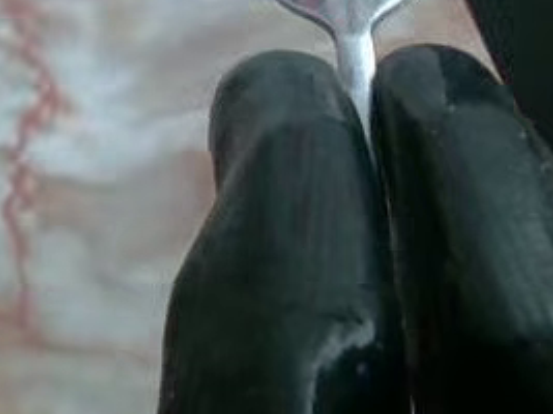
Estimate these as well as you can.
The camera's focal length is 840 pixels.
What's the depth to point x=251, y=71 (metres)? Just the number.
0.095

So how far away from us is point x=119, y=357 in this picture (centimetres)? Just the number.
23.7

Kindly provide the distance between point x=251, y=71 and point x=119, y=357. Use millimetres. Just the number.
159

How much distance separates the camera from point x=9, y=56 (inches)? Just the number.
15.5

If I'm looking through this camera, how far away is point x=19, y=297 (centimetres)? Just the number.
25.8

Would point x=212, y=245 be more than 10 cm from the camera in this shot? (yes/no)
no

